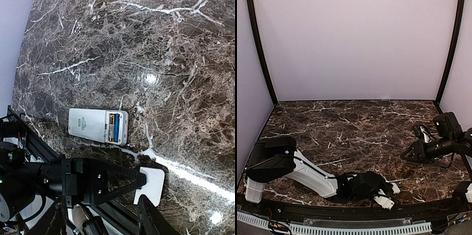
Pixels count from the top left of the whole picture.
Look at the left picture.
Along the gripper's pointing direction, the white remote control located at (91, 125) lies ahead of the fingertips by 198 millimeters.
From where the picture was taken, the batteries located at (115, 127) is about 263 millimeters away.
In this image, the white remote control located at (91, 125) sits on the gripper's left.
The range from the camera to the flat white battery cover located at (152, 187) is 213 millimeters.
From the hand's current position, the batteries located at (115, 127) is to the right.
